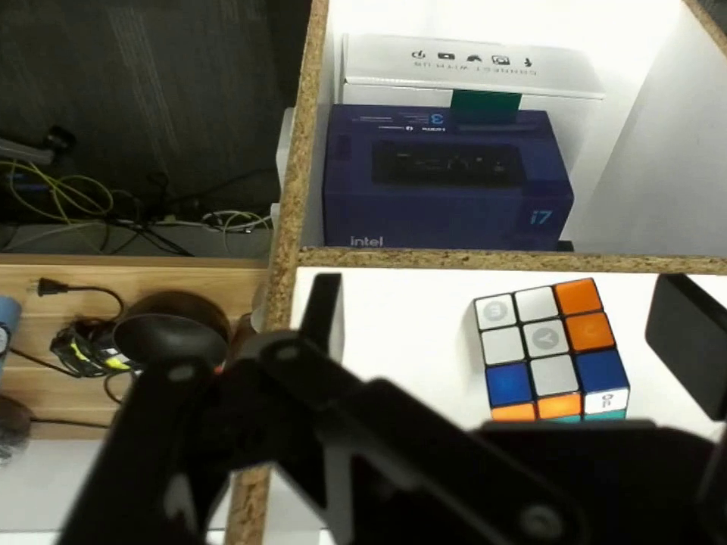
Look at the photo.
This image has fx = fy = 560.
Compute the depth of pixel 692,288 in camera coordinates. 13.9 centimeters
the depth at pixel 57,388? 97.1 centimeters
pixel 226,382 vs pixel 19,387, which is further away pixel 19,387
I want to know how far pixel 45,348 is from the camera. 86.9 centimeters
Compute the depth of pixel 110,342 in camera coordinates. 81.3 centimeters
